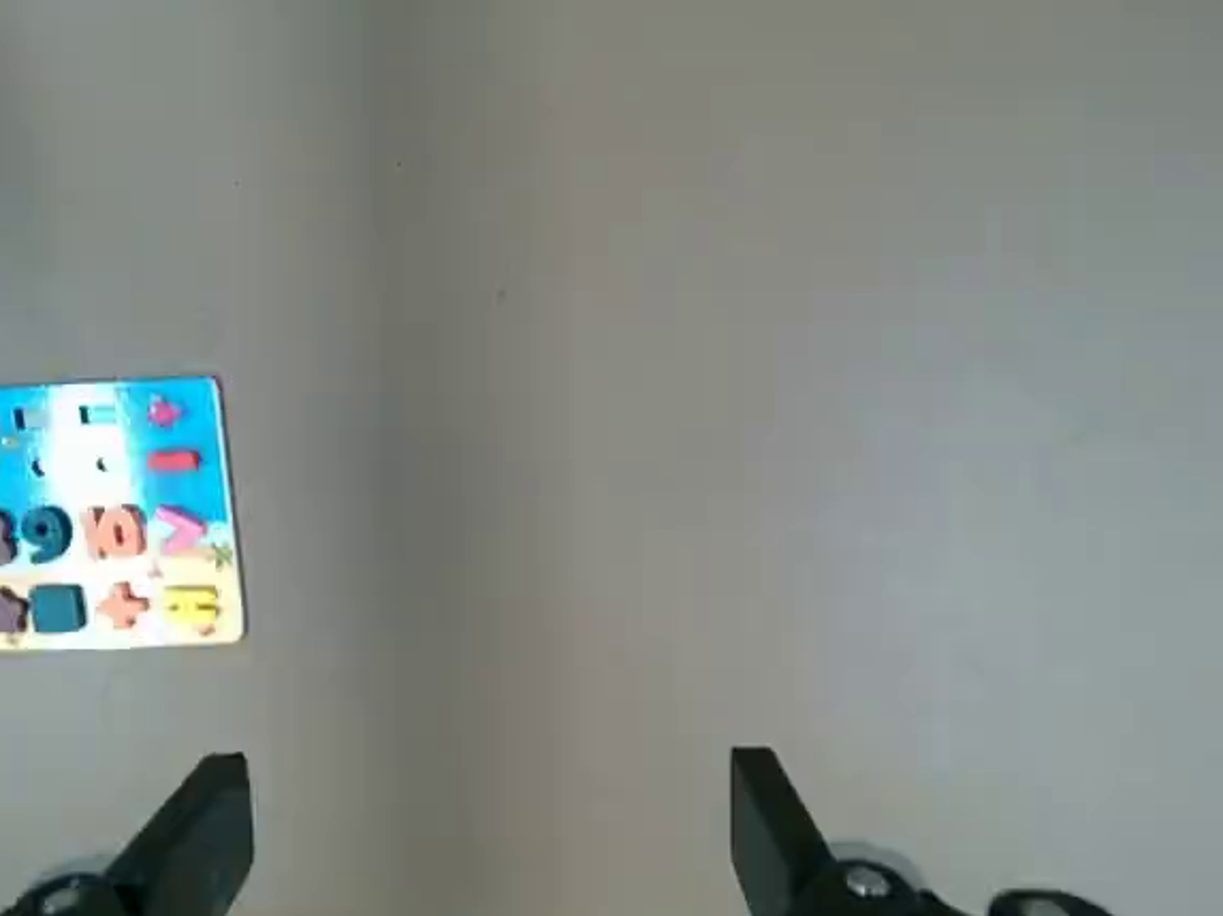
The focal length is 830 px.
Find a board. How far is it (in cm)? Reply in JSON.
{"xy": [50, 515], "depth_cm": 54.2}
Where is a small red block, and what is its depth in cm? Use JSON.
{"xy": [163, 460], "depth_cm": 53.6}
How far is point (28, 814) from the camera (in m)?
0.586
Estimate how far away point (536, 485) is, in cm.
53.1
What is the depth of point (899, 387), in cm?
50.9
